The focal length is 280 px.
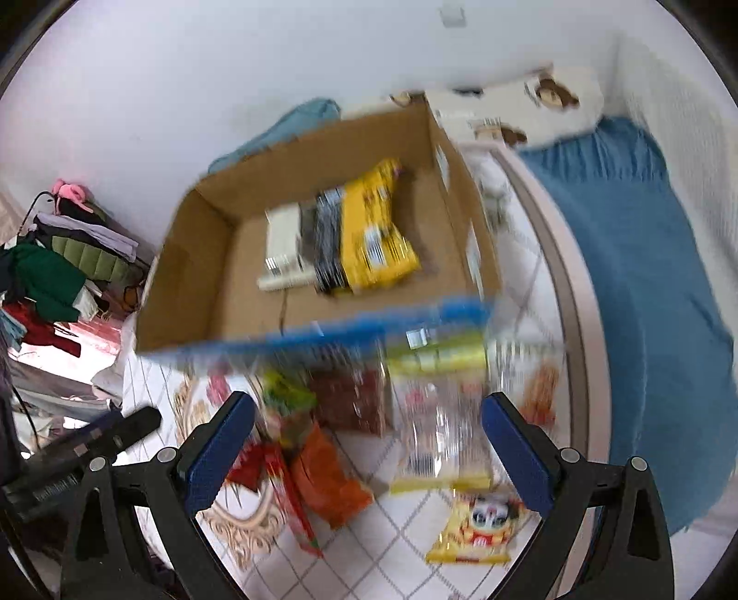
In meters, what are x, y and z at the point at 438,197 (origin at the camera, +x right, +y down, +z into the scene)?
(0.088, -0.141, 0.319)

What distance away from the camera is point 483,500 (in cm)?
20.2

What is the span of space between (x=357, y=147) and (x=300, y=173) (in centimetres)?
8.3

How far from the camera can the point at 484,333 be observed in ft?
0.734

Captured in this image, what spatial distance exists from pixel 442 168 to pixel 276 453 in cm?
36.0

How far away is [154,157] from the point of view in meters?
0.986

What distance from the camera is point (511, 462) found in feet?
0.256

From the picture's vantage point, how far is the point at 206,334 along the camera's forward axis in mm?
335

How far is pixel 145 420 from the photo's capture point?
0.207 meters

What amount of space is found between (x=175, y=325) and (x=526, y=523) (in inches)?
17.00

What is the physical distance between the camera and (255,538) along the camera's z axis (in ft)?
0.850

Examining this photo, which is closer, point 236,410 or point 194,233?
point 236,410

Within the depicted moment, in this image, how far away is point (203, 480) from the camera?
0.209 feet

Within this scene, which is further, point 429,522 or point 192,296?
point 192,296

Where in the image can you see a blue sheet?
(645, 259)

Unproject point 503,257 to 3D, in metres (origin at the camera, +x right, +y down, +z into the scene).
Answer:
(0.144, -0.059, 0.271)

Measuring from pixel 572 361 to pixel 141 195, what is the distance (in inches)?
77.69

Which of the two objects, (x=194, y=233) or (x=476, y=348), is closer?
(x=476, y=348)
